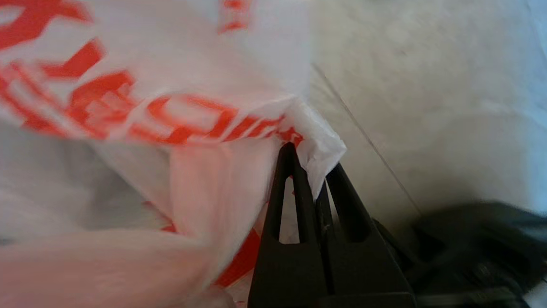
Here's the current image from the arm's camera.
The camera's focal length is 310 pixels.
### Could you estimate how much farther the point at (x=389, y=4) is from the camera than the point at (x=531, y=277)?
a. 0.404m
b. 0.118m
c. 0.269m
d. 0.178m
d.

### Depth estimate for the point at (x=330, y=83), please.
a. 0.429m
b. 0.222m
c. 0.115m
a.

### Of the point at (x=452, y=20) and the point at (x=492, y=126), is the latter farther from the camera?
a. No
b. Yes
b.

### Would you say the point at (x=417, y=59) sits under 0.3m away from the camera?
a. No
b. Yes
a.

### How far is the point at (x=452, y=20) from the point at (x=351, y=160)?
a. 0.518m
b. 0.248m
b.

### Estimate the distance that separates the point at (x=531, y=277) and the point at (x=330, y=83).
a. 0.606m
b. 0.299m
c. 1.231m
b.

